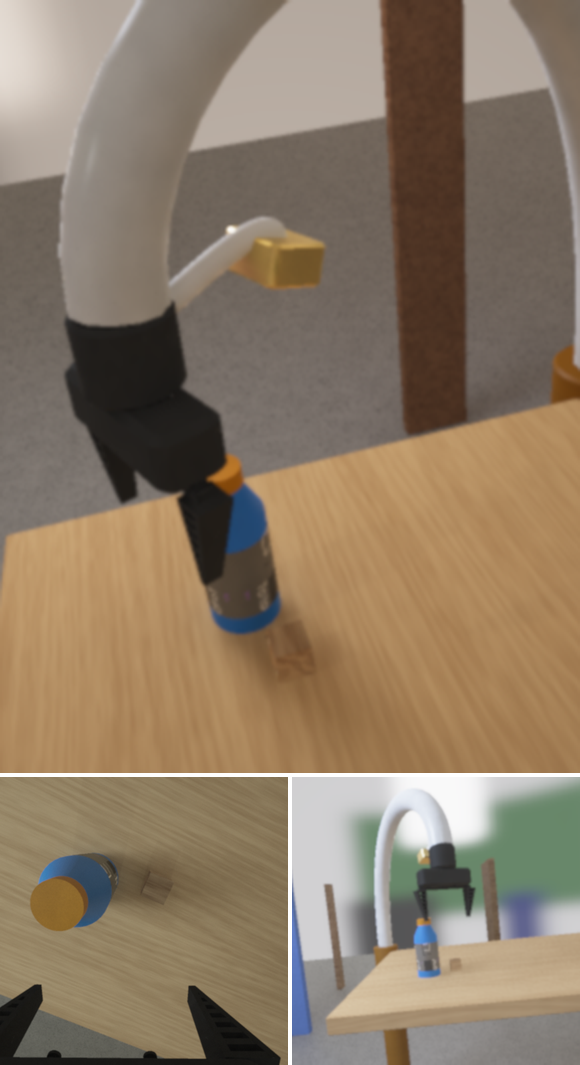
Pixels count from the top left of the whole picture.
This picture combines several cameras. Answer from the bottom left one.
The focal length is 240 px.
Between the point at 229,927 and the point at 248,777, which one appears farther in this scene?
the point at 229,927

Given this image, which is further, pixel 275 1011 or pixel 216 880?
pixel 275 1011

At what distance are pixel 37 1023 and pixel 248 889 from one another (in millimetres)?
1193

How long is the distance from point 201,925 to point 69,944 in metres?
0.151

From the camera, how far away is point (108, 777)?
0.226 m

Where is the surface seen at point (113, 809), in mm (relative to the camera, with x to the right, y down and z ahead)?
(-30, -108, 234)

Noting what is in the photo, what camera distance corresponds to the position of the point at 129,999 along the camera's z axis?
297mm

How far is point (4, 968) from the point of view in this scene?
0.919ft

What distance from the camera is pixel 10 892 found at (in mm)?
254

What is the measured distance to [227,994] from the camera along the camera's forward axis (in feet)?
0.980

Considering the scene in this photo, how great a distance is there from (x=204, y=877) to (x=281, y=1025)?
0.215 metres

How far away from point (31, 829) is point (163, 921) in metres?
0.166

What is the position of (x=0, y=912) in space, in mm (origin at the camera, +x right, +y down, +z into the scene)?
(-158, -10, 260)

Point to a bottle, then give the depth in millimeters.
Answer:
(74,891), 130 millimeters

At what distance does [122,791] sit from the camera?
0.230 meters

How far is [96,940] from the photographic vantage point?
0.273 meters

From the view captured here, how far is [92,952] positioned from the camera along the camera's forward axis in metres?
0.278
